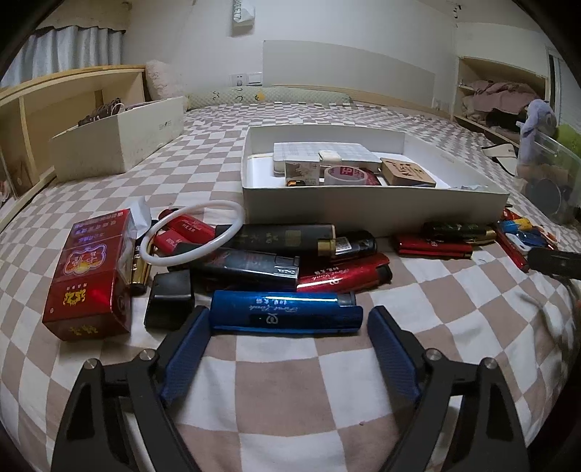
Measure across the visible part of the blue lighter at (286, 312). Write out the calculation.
Physical size ~ 2.2 cm
Edge pixels: (285, 334), (287, 292)
Size in the image = sqrt((287 - 285)**2 + (334 - 292)**2) = 42 px
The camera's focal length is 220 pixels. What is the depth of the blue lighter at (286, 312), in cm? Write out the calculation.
Distance = focal length * physical size / size in the image = 220 * 2.2 / 42 = 11.5 cm
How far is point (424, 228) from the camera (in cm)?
17.0
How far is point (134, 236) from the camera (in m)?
0.14
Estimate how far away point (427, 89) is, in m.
1.02
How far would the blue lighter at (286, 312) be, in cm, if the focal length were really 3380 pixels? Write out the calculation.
Distance = focal length * physical size / size in the image = 3380 * 2.2 / 42 = 177.0 cm
